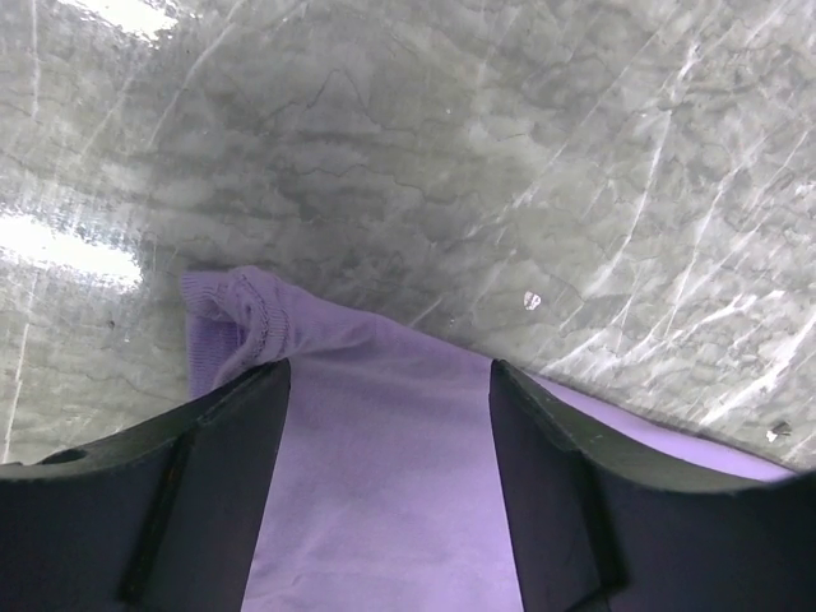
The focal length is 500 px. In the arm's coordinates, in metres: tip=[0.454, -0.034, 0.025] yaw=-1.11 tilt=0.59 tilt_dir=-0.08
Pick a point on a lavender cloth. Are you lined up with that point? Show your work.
Lavender cloth: at (384, 517)
Going straight down, the gripper lands at: (376, 352)
Gap right in the picture ~ 0.002 m
Gap up in the picture ~ -0.072 m
Picture right, in the arm's axes = (cos(yaw), sin(yaw)) = (cos(-1.11), sin(-1.11)) = (0.445, -0.896)
Picture up, in the arm's axes = (-sin(yaw), cos(yaw)) = (0.896, 0.445)
Move = gap right * picture right + gap up * picture up = 0.002 * (0.445, -0.896) + (-0.072) * (0.896, 0.445) = (-0.064, -0.034) m
Goal = tip + move = (0.454, -0.034) + (-0.064, -0.034) = (0.390, -0.068) m
Distance to move = sqrt((-0.064)**2 + (-0.034)**2) = 0.072 m
Lined up (within 0.02 m)? 0.072 >= 0.02, so no
